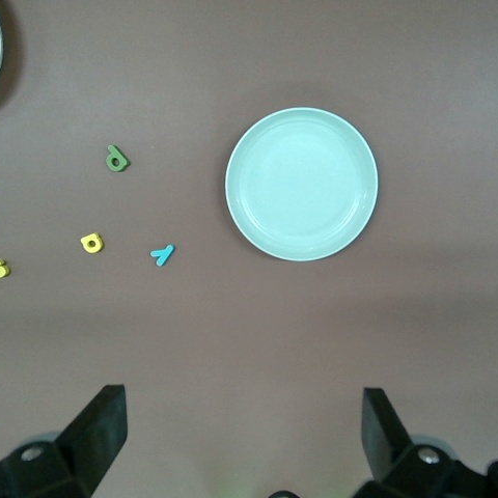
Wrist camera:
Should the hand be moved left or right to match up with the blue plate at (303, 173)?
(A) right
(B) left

(A) right

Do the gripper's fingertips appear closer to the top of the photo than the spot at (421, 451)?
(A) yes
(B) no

(A) yes

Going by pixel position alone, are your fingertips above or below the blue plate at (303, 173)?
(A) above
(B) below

(B) below

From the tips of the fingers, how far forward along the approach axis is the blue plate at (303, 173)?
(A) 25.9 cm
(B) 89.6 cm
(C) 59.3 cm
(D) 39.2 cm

(D) 39.2 cm

